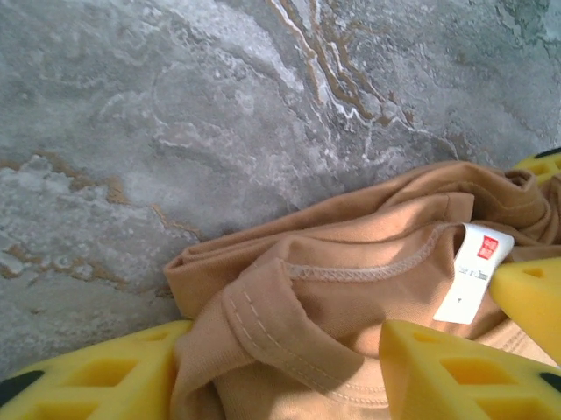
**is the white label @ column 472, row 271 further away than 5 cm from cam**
yes

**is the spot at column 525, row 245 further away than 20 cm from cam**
no

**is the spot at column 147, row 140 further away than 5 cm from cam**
yes

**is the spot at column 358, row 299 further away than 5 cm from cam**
yes

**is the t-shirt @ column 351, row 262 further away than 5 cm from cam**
yes

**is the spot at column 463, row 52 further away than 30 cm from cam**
no

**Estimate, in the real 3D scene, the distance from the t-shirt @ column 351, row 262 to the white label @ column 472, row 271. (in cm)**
5.0 cm

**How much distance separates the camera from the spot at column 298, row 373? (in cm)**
7.8 cm

